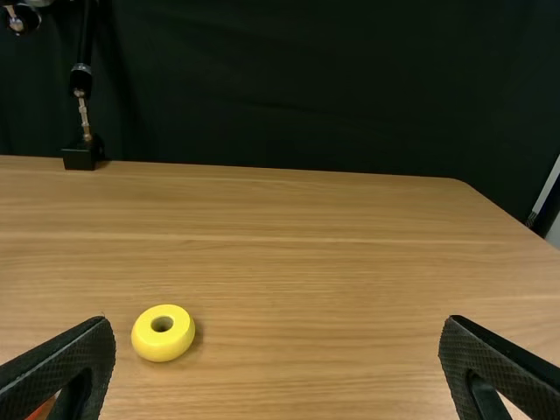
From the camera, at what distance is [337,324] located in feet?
1.037

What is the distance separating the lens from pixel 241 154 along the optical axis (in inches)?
27.41

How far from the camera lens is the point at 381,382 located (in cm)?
26.7

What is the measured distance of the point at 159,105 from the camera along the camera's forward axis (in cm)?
64.2

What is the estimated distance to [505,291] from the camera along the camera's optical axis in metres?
0.381

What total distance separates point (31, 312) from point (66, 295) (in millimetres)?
30

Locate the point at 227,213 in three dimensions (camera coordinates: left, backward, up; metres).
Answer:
(0.065, -0.475, -0.002)

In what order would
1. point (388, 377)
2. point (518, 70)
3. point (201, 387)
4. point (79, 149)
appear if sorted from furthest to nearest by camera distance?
point (518, 70)
point (79, 149)
point (388, 377)
point (201, 387)

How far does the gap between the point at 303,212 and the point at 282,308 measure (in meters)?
0.197

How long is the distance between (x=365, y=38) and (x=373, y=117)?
5.75 inches

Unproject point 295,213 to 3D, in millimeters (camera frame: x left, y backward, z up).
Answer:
(-30, -491, -3)

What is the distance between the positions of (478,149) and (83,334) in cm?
82.0

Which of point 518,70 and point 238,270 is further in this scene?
point 518,70

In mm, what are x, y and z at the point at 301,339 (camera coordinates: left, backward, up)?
(-24, -297, -112)

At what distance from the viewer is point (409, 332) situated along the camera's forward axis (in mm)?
316

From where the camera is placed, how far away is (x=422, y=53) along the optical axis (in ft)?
2.075

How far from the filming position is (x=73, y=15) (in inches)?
22.00

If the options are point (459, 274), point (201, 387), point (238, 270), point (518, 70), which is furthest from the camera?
point (518, 70)

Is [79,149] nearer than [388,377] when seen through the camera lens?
No

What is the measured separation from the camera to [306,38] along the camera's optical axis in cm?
60.9

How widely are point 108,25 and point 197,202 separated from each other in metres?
0.365

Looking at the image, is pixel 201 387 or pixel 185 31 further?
pixel 185 31

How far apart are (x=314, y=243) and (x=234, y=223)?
0.108 m
